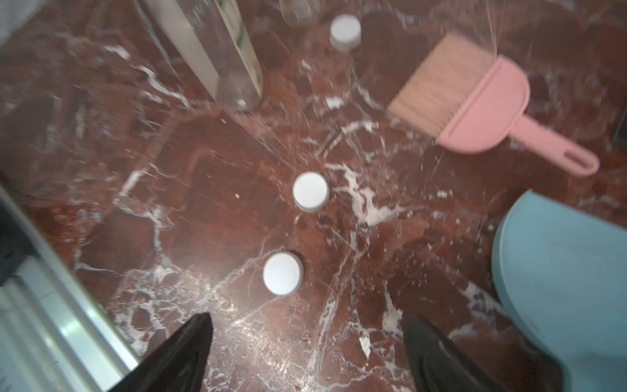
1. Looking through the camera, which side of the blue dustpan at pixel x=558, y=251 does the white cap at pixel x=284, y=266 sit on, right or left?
Left.
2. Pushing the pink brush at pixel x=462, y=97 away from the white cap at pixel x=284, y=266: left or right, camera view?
Right.
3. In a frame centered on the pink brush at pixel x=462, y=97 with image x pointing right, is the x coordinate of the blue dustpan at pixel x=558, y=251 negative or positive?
Positive.
